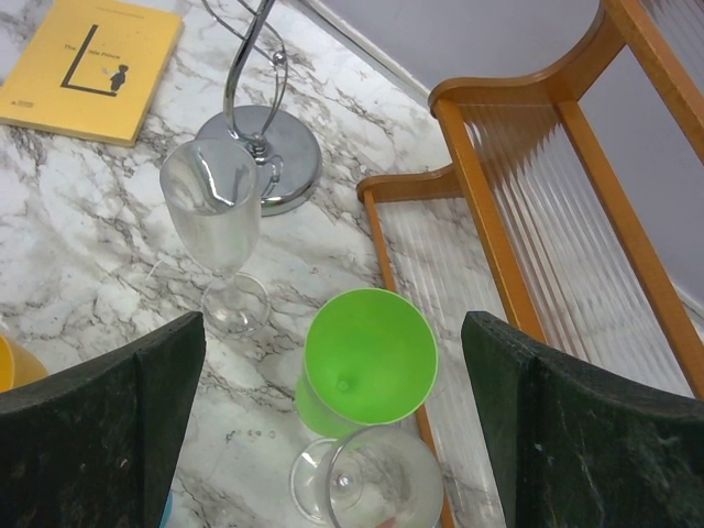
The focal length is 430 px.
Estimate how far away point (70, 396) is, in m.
0.078
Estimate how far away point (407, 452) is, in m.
0.203
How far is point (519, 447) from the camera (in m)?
0.101
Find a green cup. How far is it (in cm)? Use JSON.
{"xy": [370, 362], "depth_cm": 34.1}
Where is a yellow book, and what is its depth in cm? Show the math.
Pixel: (84, 79)
Opposite edges: (23, 54), (158, 81)
Size in pixels = √((158 − 23)² + (81 − 54)²) = 138 px
Real size ≈ 15.1 cm
Depth = focal length × real size / size in pixels = 430 × 15.1 / 138 = 47.1 cm
